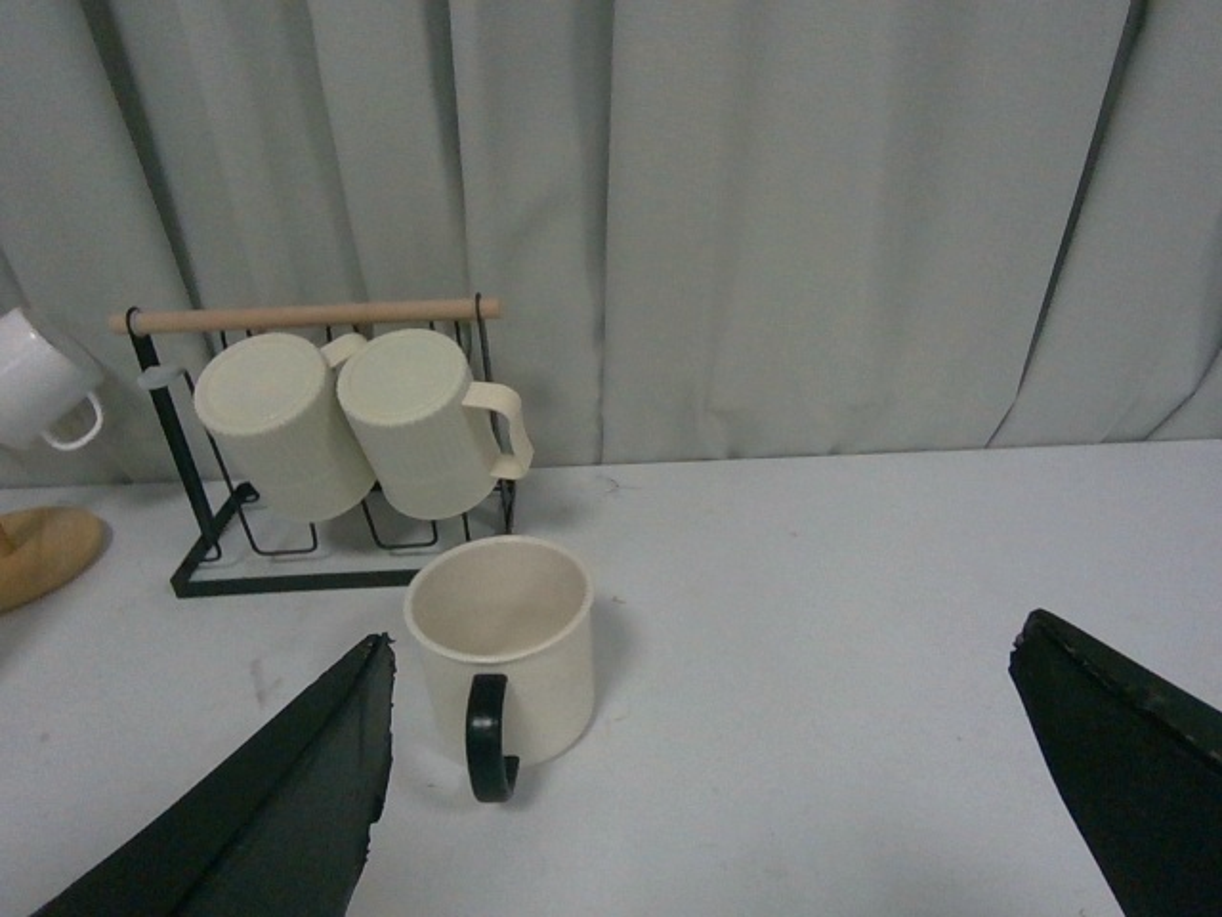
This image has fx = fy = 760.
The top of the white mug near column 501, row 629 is 3.4 inches above the tabletop.
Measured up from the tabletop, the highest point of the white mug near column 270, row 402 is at 6.7 inches.
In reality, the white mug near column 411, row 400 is 3.4 inches wide.
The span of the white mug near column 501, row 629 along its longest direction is 4.7 inches.
